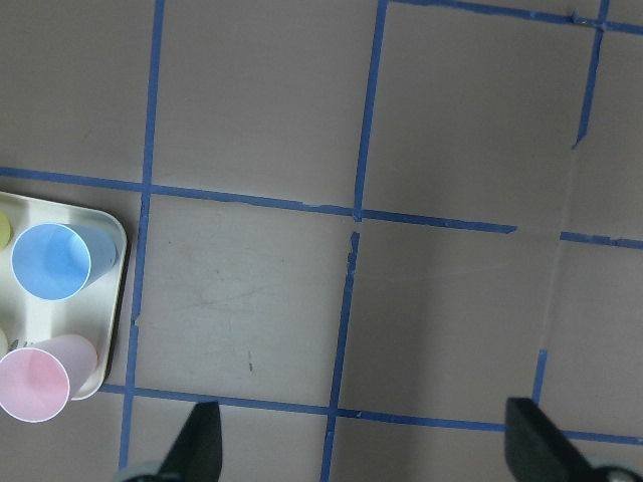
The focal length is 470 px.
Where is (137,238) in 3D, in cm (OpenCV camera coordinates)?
(-21.2, -0.5, 52.7)

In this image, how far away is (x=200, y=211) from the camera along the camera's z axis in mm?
525

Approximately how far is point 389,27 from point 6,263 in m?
0.50

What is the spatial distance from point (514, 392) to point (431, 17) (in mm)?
441

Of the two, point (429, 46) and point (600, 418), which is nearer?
point (429, 46)

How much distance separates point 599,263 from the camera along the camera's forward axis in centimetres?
54.2

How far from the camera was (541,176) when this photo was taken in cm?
52.9

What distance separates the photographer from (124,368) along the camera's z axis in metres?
0.54

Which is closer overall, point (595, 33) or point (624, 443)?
point (595, 33)

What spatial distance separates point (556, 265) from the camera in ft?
1.77

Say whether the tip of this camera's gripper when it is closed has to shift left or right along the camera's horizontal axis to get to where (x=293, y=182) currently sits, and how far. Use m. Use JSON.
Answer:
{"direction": "left", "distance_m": 0.047}

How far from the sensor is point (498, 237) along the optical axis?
21.09 inches

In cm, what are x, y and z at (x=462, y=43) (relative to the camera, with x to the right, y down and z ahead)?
(15.2, -21.9, 51.1)

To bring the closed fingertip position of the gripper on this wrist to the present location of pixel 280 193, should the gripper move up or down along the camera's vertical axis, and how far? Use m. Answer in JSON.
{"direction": "up", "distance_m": 0.113}

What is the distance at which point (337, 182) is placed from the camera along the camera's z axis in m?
0.53

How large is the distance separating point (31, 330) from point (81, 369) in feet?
0.32

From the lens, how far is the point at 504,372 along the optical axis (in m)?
0.55

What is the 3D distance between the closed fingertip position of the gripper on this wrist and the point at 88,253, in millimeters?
374

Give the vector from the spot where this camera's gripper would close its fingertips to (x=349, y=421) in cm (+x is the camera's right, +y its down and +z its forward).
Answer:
(1.7, 15.6, 39.6)

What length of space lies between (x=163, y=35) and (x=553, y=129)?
44.2 centimetres

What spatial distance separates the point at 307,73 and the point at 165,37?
158 millimetres

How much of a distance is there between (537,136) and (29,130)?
1.848 feet

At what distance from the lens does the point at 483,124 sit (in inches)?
20.51

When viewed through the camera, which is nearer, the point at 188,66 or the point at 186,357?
the point at 188,66

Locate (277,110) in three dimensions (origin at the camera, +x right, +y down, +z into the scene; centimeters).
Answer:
(-5.1, -14.6, 51.5)
